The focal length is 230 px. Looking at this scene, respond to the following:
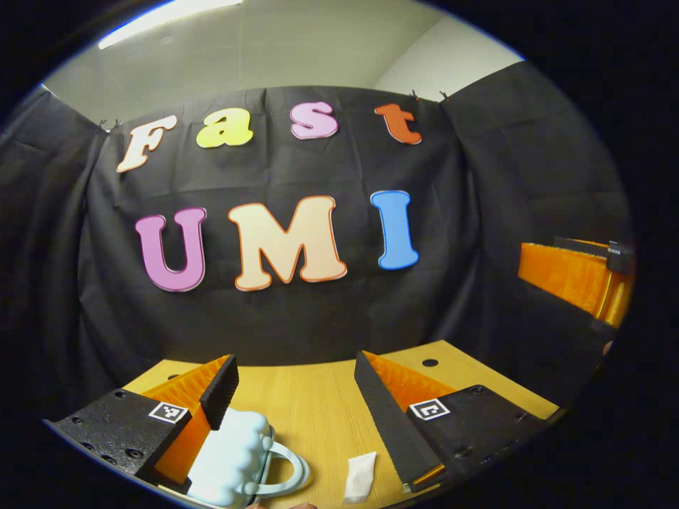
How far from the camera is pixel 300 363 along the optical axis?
0.68 meters

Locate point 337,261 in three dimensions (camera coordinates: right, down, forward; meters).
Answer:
(-0.007, 0.024, 0.711)

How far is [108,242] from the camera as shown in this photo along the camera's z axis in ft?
1.79

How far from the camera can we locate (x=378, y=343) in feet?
2.41

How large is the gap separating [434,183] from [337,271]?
0.55m

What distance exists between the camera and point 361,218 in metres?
0.74

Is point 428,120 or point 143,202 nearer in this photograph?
point 143,202

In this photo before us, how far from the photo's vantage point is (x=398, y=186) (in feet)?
2.57

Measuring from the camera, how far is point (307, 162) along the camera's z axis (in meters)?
0.73

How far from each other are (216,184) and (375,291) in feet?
2.24

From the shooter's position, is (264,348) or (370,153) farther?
(370,153)

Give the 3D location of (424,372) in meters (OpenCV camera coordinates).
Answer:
(0.276, 0.394, 0.569)

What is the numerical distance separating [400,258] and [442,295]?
23.0 cm

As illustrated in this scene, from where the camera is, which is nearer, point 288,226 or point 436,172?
point 288,226

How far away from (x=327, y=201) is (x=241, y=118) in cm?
55.0

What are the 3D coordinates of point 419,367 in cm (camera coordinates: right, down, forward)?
(26.8, 39.4, 60.0)

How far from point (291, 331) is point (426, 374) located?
459 millimetres

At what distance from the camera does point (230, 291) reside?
0.64 m

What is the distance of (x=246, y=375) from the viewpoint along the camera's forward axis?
603 millimetres

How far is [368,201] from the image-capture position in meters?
0.75

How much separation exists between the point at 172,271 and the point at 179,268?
0.092 ft
